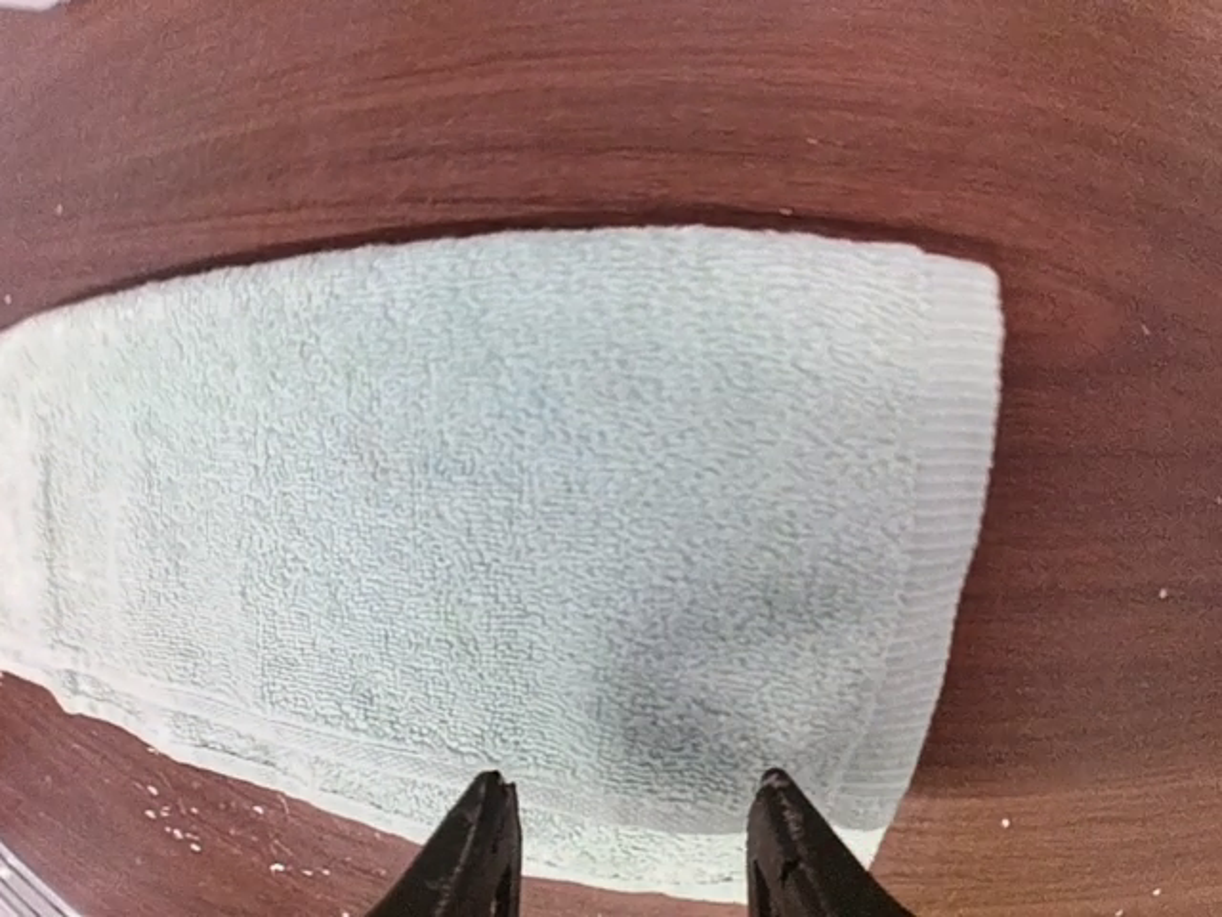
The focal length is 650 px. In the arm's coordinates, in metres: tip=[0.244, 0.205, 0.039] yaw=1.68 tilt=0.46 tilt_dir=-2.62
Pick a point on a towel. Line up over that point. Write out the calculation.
Towel: pixel (600, 514)
Where the gripper would land: (658, 734)
Offset right in the image: about -0.010 m
Offset up in the image: about 0.043 m
Image right, in the arm's axes = (cos(yaw), sin(yaw)) = (cos(1.68), sin(1.68)) = (-0.109, 0.994)
Image up, in the arm's axes = (-sin(yaw), cos(yaw)) = (-0.994, -0.109)
Move = offset right * image right + offset up * image up = -0.010 * (-0.109, 0.994) + 0.043 * (-0.994, -0.109) = (-0.042, -0.015) m
Goal = tip + move = (0.244, 0.205) + (-0.042, -0.015) = (0.202, 0.190) m
Distance to move = sqrt((-0.042)^2 + (-0.015)^2) = 0.045 m
Lined up before the move (within 0.02 m)? 0.045 >= 0.02, so no
